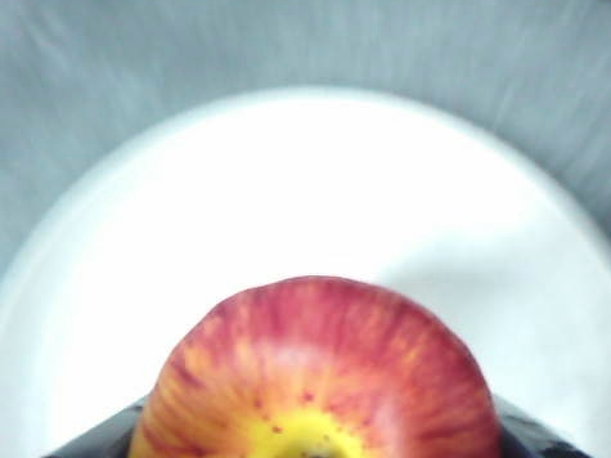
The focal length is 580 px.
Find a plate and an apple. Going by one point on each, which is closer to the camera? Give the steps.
Plate: at (255, 189), depth ≈ 19.1 cm
Apple: at (318, 418), depth ≈ 9.1 cm
Compare the depths: 9.1 < 19.1
Answer: apple
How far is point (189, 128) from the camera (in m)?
0.184
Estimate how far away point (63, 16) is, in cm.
23.8
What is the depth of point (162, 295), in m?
0.196
